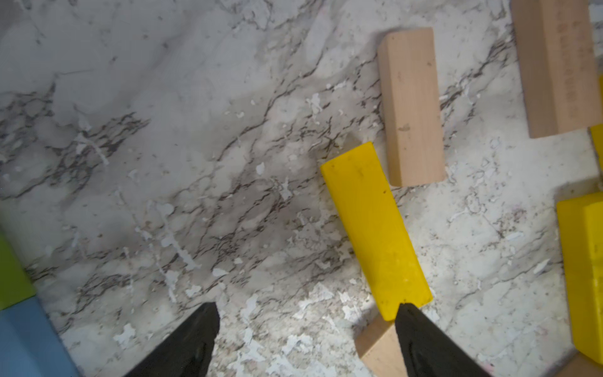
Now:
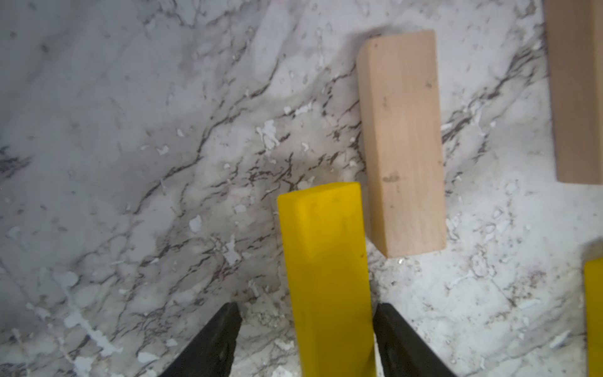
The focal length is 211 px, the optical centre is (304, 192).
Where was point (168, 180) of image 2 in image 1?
[242, 136]
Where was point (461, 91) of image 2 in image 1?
[453, 72]
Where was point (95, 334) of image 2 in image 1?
[182, 252]
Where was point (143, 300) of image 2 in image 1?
[219, 227]
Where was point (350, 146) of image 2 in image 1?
[373, 112]
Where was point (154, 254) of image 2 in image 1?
[230, 191]
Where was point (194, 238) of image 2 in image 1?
[259, 179]
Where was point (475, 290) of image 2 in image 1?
[470, 223]
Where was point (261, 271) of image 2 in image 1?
[307, 205]
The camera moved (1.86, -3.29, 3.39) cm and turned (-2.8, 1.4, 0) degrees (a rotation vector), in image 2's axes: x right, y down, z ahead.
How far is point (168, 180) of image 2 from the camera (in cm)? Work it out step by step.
Match in image 1: (242, 136)
Lens distortion: small
Without the rotation = (242, 136) rotated by (2.8, -1.4, 0) degrees = (235, 124)
Parallax in x = 235 - 168 = 67 px
Pixels from centre = 235 - 304 = -69 px
Depth = (focal length * move right - pixels from centre * move ahead) / parallax = (211 * 1.86 - (-69) * 3.39) / 67 = (392.46 - (-233.91)) / 67 = 626.37 / 67 = 9.3 cm
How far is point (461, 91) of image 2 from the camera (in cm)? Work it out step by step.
Match in image 1: (453, 72)
Lens distortion: small, but non-square pixels can throw off triangulation
Depth by eye ~ 9.2 cm
